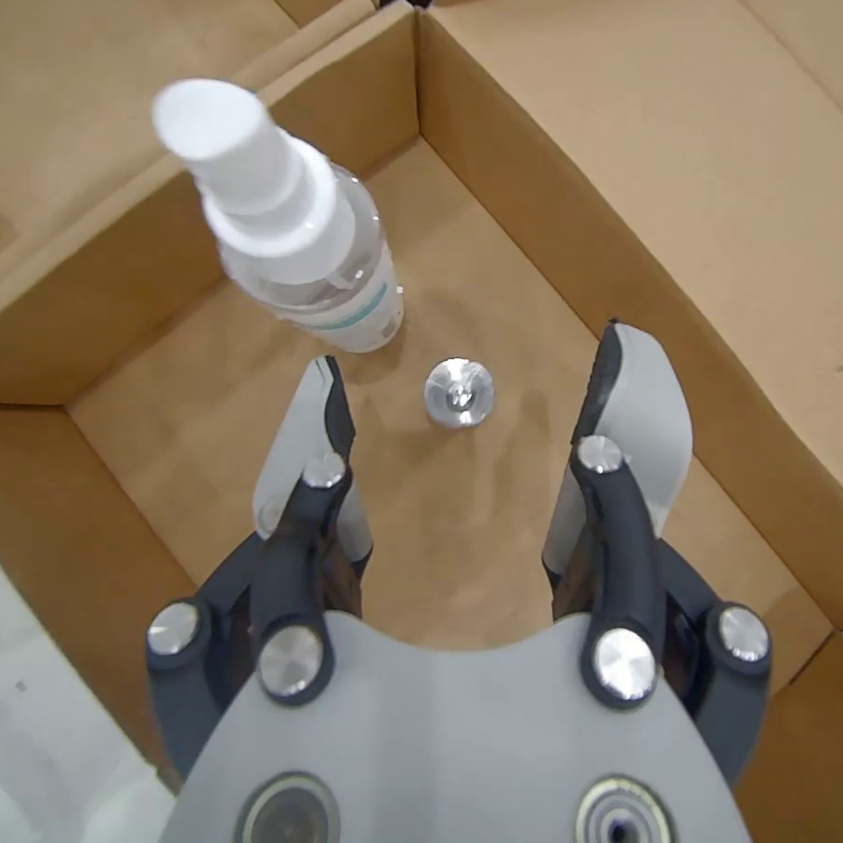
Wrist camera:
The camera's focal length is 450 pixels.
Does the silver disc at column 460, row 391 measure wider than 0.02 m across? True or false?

True

